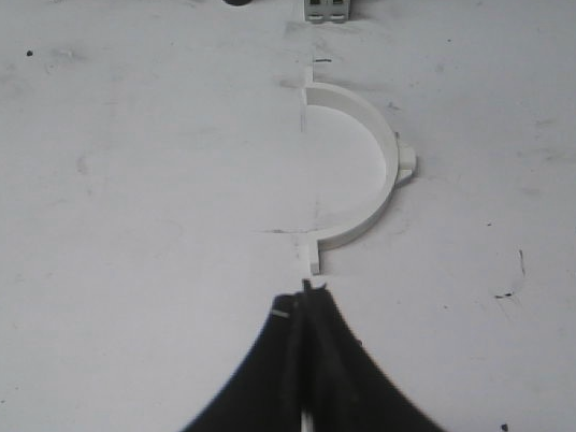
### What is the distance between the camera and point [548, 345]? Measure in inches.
12.1 in.

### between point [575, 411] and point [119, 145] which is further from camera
Point [119, 145].

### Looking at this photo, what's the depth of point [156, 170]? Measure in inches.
14.6 in.

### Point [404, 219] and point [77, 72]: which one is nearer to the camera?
Point [404, 219].

